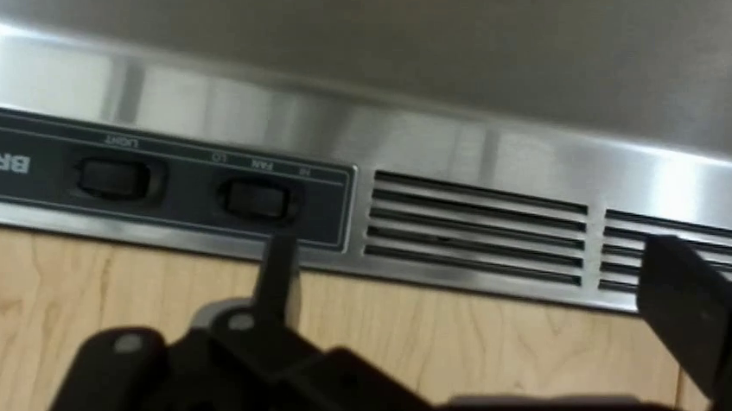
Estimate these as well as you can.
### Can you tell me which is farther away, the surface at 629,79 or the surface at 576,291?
the surface at 576,291

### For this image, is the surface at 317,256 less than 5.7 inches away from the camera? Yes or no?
no

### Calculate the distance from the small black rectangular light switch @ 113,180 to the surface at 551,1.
5.6 inches

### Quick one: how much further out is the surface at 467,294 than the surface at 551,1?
2.4 inches

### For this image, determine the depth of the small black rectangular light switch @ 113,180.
7.9 inches

